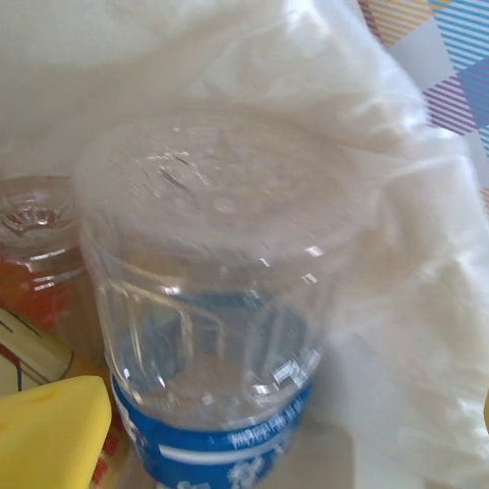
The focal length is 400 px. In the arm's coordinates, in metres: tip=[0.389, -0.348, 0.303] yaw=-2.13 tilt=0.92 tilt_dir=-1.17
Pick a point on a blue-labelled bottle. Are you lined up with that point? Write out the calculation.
Blue-labelled bottle: pixel (203, 374)
Going straight down, the gripper lands at: (252, 390)
Error right in the picture ≈ -0.013 m
Error up in the picture ≈ 0.005 m
Picture right, in the arm's axes = (cos(yaw), sin(yaw)) = (cos(-2.13), sin(-2.13)) = (-0.531, -0.848)
Picture up, in the arm's axes = (-sin(yaw), cos(yaw)) = (0.848, -0.531)
Move = error right · picture right + error up · picture up = -0.013 · (-0.531, -0.848) + 0.005 · (0.848, -0.531) = (0.011, 0.008) m
Target = tip + move = (0.389, -0.348) + (0.011, 0.008) = (0.400, -0.340) m
Length of the move = √(0.011² + 0.008²) = 0.014 m
Lined up (within 0.02 m)? 0.014 < 0.02, so yes
